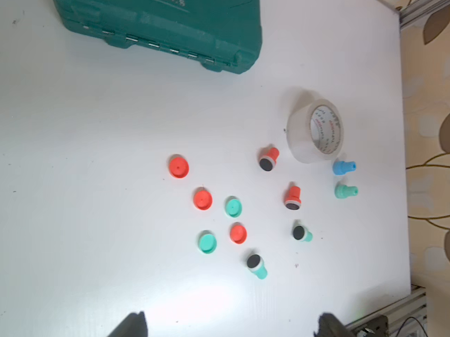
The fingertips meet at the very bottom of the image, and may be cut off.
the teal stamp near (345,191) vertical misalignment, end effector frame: Down by 4.6 in.
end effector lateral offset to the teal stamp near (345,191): Right by 8.8 in.
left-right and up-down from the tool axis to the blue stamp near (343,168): Right by 8.6 in; down by 3.1 in.
